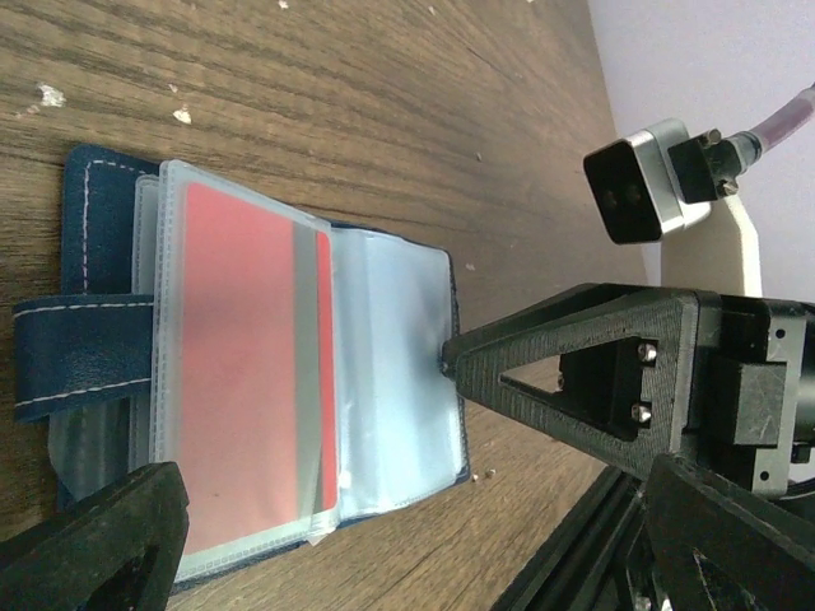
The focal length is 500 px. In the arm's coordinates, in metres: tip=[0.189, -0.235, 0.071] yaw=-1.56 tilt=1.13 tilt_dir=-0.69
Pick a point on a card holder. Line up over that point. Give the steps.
Card holder: at (307, 414)
Spot straight below the gripper: (252, 489)
Gap right in the image: about 0.016 m
Gap up in the image: about 0.020 m
Image right, in the arm's axes = (cos(yaw), sin(yaw)) = (cos(-1.56), sin(-1.56)) = (0.011, -1.000)
Image up, in the arm's axes = (-sin(yaw), cos(yaw)) = (1.000, 0.011)
Move = gap right * image right + gap up * image up = 0.016 * (0.011, -1.000) + 0.020 * (1.000, 0.011) = (0.020, -0.016) m
Goal = tip + move = (0.189, -0.235) + (0.020, -0.016) = (0.209, -0.251) m
Length of the move = sqrt(0.020^2 + (-0.016)^2) = 0.026 m
Lined up to begin with (within 0.02 m)? 0.026 >= 0.02, so no
